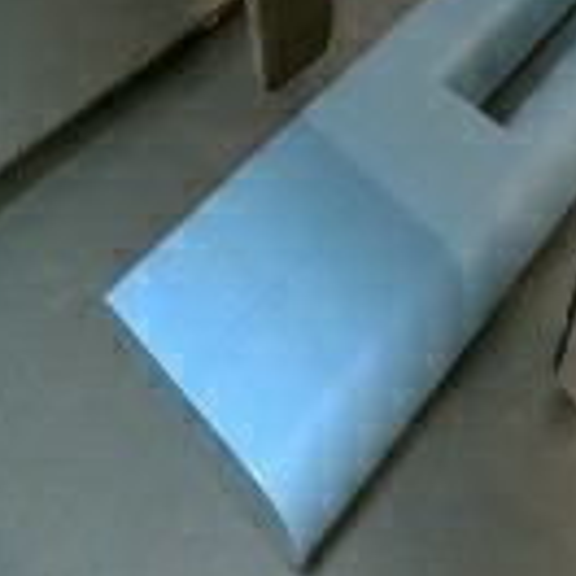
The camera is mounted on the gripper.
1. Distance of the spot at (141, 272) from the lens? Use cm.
about 13.1 cm
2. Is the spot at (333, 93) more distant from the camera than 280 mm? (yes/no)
no
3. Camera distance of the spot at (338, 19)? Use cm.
about 19.7 cm
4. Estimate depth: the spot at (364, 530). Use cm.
about 12.2 cm
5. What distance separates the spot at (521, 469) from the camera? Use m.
about 0.123 m
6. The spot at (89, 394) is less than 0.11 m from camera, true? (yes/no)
no
